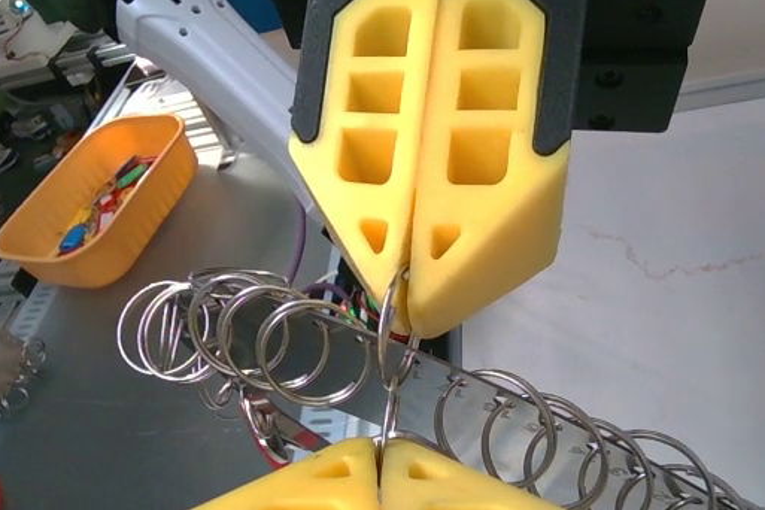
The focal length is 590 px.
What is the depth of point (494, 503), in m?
0.071
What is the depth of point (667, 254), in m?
0.475
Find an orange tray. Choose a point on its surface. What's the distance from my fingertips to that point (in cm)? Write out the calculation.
Where the fingertips would meet: pixel (382, 469), depth ≈ 9.4 cm
Orange tray: pixel (108, 257), depth ≈ 61.5 cm
Ahead = object depth - fingertip depth = 61.5 - 9.4 = 52.1 cm
Right of the fingertips ≈ -28.2 cm
Down from the fingertips ≈ -3.6 cm
Distance = sqrt(ahead^2 + right^2 + down^2) = sqrt(52.1^2 + (-28.2)^2 + (-3.6)^2) = 59.4 cm
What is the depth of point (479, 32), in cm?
10.9
